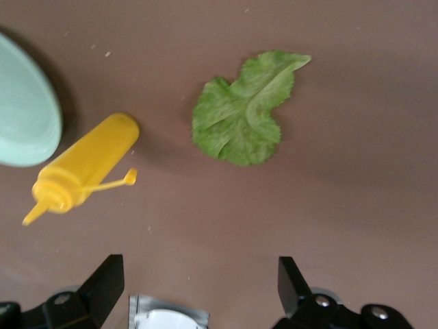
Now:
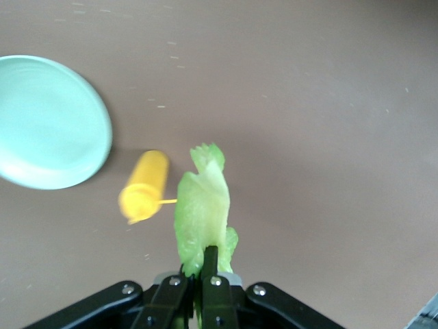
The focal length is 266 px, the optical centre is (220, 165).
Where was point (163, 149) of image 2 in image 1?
[128, 111]
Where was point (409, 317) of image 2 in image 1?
out of view
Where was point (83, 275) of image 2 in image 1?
[97, 244]
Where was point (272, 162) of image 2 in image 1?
[278, 115]
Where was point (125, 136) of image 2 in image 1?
[82, 99]
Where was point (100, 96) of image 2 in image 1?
[37, 52]
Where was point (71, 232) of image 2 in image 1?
hidden
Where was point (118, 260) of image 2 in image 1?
[123, 232]
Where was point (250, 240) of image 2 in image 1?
[265, 217]
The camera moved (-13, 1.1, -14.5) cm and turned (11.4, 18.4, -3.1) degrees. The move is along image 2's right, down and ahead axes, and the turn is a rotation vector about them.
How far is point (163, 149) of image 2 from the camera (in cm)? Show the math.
In image 1: (128, 111)
Lens distortion: small
With the camera's turn undone = (128, 111) rotated by (-11.4, -18.4, 3.1) degrees = (22, 152)
Disparity in x = 22 - 163 = -141 px
Pixels from centre = 22 - 220 = -198 px
Depth = (focal length · move right - pixels from centre · move ahead) / disparity = (266 · (-13) - (-198) · (-14.5)) / (-141) = (-3458 - 2871) / (-141) = -6329 / (-141) = 44.9 cm
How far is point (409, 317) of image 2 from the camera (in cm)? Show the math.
In image 1: out of view, so can't triangulate
Depth by eye ≈ 71.2 cm
